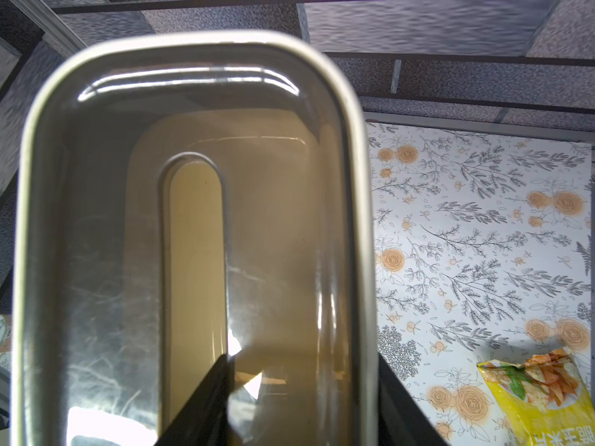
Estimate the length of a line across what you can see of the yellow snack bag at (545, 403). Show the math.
Actual span ≈ 10.4 cm
Endpoints: (509, 419), (585, 386)
Span in pixels = √((585 − 509)² + (419 − 386)²) = 83 px
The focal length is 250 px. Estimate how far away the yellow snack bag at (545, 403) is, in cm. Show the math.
Depth = focal length × actual span ÷ span in pixels = 250 × 10.4 ÷ 83 = 31.3 cm
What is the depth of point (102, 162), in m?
0.088
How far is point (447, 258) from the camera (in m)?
0.428
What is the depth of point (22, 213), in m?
0.083
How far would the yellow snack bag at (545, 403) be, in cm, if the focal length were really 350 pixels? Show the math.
Depth = focal length × actual span ÷ span in pixels = 350 × 10.4 ÷ 83 = 43.9 cm
